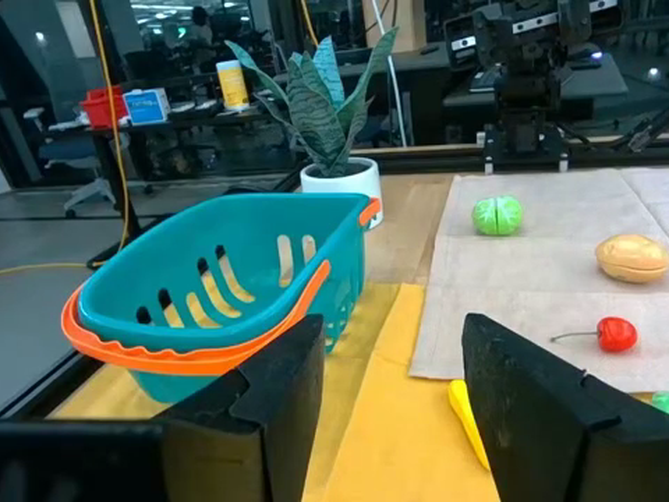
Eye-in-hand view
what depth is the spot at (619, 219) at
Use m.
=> 0.483 m
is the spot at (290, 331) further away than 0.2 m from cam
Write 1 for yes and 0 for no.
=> 0
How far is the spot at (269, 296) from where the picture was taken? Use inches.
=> 17.4 in
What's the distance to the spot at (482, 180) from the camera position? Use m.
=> 0.657 m
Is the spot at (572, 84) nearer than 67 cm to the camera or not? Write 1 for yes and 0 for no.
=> 0
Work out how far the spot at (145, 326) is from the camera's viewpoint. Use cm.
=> 25.9 cm
